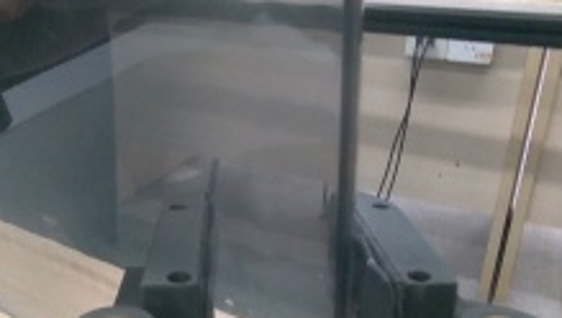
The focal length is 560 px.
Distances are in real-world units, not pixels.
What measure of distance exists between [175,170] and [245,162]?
1.7 centimetres

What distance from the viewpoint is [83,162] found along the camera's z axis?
127 mm

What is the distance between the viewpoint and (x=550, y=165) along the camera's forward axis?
3.977 feet

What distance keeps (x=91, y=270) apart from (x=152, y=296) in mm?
80

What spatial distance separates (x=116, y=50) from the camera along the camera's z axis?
101 millimetres

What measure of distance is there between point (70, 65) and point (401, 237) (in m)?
0.076

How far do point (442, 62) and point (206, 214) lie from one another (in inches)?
46.66

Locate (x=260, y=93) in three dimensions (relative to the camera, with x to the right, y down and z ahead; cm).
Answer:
(-0.3, -1.0, 8.5)

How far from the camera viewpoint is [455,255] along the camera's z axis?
154.0 centimetres

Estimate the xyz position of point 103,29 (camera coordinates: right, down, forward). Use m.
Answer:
(-0.033, -0.024, 0.102)

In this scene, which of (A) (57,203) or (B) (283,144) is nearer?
(B) (283,144)

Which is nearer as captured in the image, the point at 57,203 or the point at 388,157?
the point at 57,203

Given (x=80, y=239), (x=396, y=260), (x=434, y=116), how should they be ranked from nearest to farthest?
(x=396, y=260), (x=80, y=239), (x=434, y=116)

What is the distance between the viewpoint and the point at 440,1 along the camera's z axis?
896mm

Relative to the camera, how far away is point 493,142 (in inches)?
48.59

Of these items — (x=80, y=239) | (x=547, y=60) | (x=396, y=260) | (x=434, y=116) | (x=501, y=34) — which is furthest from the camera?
(x=434, y=116)

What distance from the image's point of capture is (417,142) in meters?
1.297

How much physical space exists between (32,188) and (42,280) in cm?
2.9

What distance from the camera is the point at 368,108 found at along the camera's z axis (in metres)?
1.313

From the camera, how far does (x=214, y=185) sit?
0.312 ft

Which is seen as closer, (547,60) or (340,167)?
(340,167)

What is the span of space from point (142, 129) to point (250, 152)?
1.05 inches

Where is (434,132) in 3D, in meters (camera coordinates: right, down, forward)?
(0.334, -0.057, 1.273)
